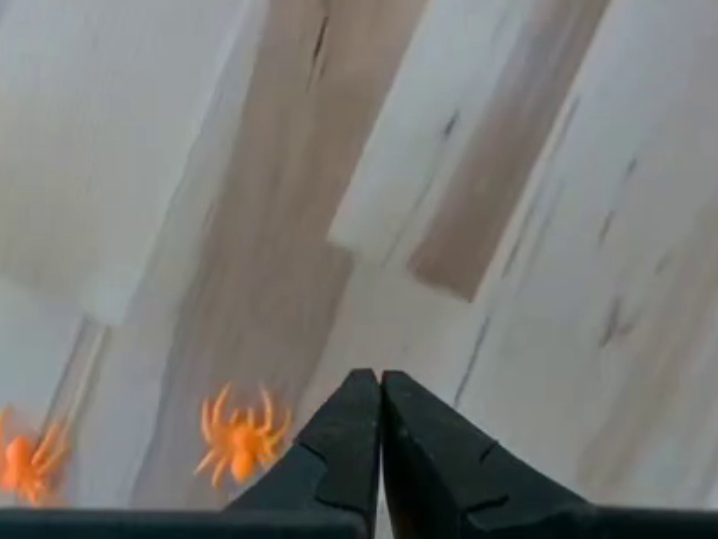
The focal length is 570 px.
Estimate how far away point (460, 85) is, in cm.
15.1
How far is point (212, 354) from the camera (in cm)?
16.2
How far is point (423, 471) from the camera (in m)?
0.074
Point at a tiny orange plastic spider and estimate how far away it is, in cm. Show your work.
Position in the image: (243, 443)
Opposite edges: (202, 433), (279, 441)
Size in the image = √((279 − 202)² + (441 − 433)²) = 77 px
Physical size ≈ 2.2 cm
Distance from the camera = focal length × physical size / size in the image = 570 × 2.2 / 77 = 16.3 cm
